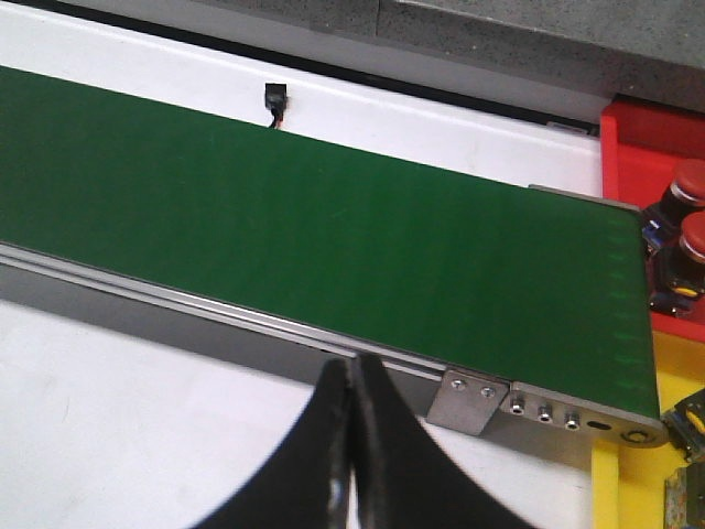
**The point at (32, 271) — depth? In millimeters, please. Roughly is fine.**
322 millimetres.

**How far is the point at (541, 442) from me, looking through this camera? In millimeters, please. Roughly is fine.**
333 millimetres.

**How long would a straight line from the point at (541, 442) to the point at (32, 271) be? In millimeters, please. Roughly is fine.**
321 millimetres.

**From this vantage point, how far off is the point at (425, 486)? In millimeters, please. Roughly is fine.**
69 millimetres.

**Distance between the point at (125, 492) and the point at (156, 138) please
In millimeters, please. Roughly is fine.**
224 millimetres.

